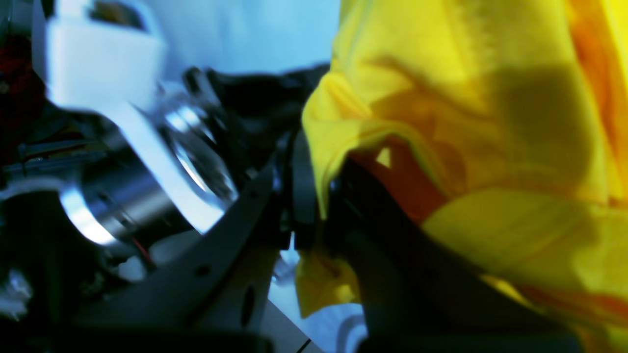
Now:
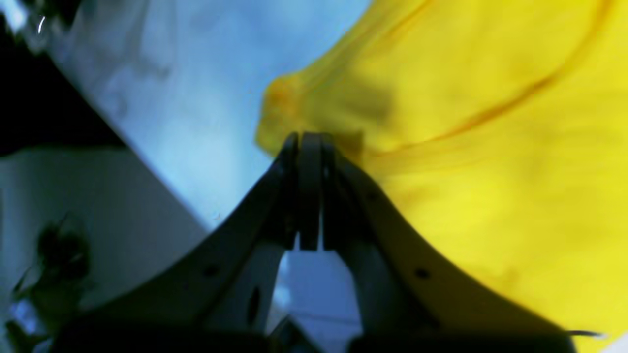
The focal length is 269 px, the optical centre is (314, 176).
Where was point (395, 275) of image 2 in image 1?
on the gripper
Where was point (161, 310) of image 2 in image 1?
on the gripper
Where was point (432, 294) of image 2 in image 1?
on the gripper
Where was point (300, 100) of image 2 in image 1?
hidden
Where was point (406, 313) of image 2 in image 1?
on the gripper
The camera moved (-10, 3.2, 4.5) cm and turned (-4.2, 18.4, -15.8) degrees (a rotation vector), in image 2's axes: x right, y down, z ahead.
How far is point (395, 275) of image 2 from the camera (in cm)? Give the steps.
Match in image 1: it moves with the camera, so can't triangulate
Depth by eye: about 5.7 cm
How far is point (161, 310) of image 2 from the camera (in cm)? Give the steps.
Match in image 1: it moves with the camera, so can't triangulate
Depth by eye: about 4.7 cm
